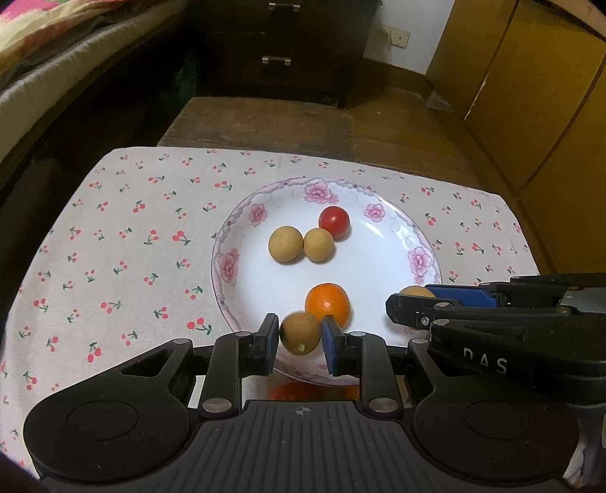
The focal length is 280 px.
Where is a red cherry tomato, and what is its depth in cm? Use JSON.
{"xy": [333, 220], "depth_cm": 24.5}
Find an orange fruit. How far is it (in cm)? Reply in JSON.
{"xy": [327, 298], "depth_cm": 19.5}
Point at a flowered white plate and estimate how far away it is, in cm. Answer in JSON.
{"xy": [386, 255], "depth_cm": 25.6}
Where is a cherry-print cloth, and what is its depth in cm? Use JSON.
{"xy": [116, 281], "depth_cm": 20.7}
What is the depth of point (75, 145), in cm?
28.3
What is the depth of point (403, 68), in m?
1.09
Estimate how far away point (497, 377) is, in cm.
6.4
